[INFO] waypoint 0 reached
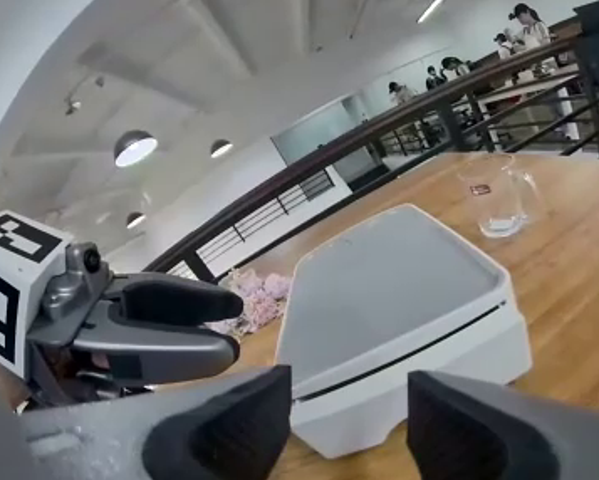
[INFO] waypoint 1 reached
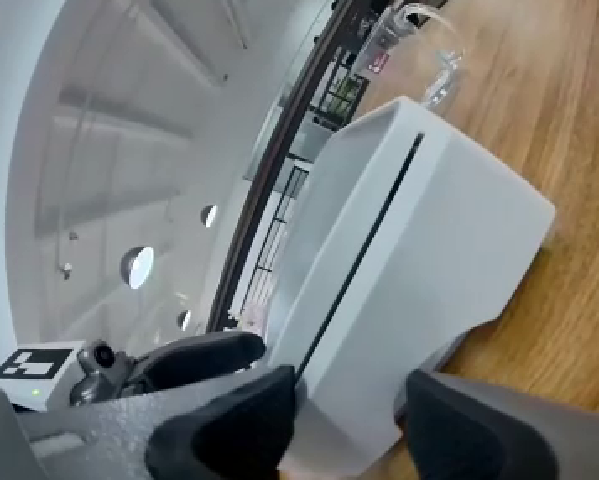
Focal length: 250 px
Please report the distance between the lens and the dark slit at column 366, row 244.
About 9.4 cm
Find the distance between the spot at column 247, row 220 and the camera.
About 100.8 cm
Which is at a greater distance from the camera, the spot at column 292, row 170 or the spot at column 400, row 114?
The spot at column 292, row 170
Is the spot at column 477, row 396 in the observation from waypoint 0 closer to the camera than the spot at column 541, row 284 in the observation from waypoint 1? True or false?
True
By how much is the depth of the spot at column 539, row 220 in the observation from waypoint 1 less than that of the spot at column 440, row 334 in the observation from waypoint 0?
7.0 cm
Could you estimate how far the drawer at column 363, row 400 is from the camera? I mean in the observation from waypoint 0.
About 15.1 cm
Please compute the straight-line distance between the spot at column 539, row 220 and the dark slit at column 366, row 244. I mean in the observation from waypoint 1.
About 7.0 cm
